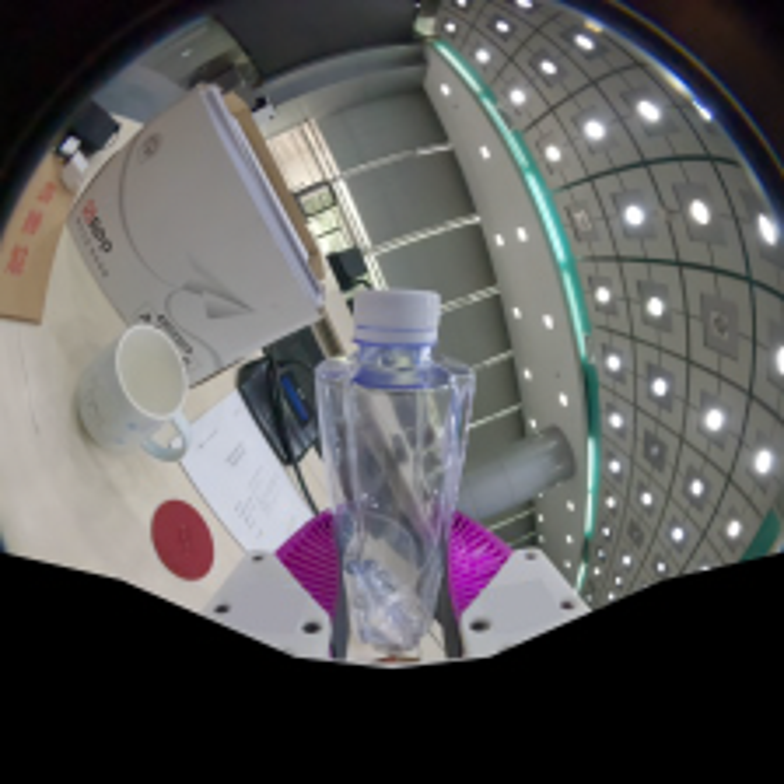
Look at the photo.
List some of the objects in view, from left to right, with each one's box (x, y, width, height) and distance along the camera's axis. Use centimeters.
red round coaster: [150, 500, 64, 81]; 23.2 cm
white paper sheet: [182, 392, 130, 161]; 38.1 cm
black electronic device: [238, 357, 80, 109]; 52.9 cm
black electronic device: [326, 248, 42, 42]; 417.5 cm

